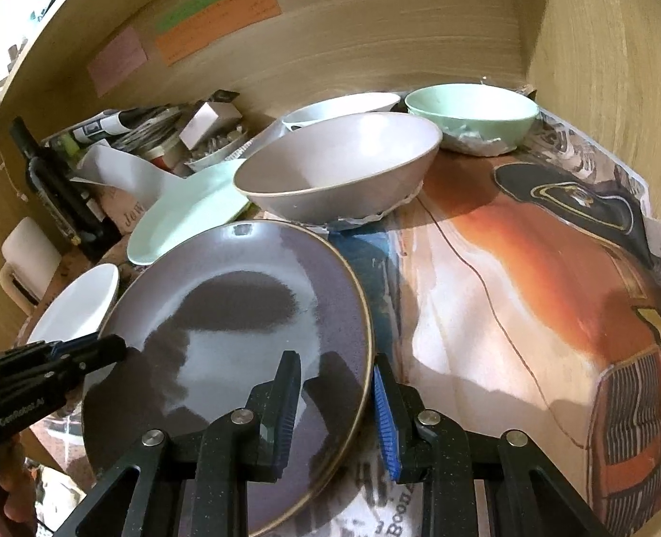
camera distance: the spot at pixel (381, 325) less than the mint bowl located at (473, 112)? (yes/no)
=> yes
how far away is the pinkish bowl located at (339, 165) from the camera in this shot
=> About 26.9 cm.
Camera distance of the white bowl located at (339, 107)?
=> It's 37.3 cm away.
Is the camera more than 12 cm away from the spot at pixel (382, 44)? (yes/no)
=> yes
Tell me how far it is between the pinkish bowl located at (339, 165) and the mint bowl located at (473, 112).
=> My estimate is 19.1 cm.
